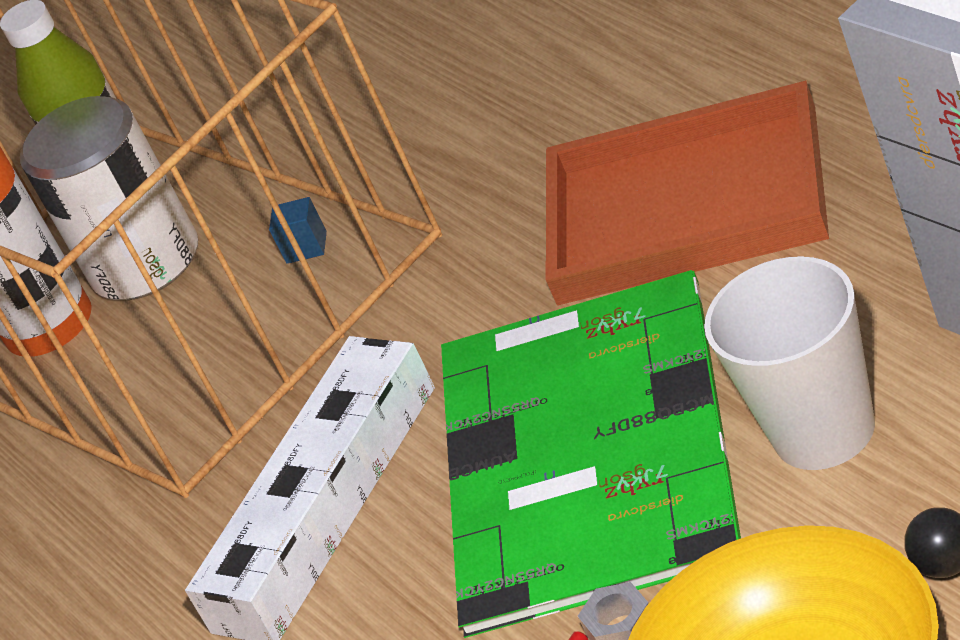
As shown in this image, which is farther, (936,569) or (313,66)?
(313,66)

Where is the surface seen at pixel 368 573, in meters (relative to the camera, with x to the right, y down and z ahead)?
(-0.060, 0.135, 1.557)

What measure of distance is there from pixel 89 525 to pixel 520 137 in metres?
0.361

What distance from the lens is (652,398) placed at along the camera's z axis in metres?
1.567

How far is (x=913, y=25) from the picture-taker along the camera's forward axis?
1387mm

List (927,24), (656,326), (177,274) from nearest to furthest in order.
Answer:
(927,24), (656,326), (177,274)

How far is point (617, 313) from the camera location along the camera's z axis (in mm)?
1626

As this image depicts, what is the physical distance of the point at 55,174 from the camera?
173.6 centimetres

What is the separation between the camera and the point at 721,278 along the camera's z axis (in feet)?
5.357

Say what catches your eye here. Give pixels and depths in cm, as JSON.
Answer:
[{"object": "box", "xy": [310, 490], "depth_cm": 156.3}, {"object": "book", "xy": [584, 453], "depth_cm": 155.4}]

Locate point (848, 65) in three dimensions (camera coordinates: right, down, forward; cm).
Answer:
(21.9, -15.1, 173.3)

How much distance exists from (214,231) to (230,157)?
0.064 metres

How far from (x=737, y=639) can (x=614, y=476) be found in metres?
0.141

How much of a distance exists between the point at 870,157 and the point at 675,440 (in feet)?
0.770

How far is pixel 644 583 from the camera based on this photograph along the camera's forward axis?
1.482 meters

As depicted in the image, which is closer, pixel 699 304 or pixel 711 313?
pixel 711 313

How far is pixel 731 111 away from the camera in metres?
1.710

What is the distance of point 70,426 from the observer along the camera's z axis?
1703 millimetres
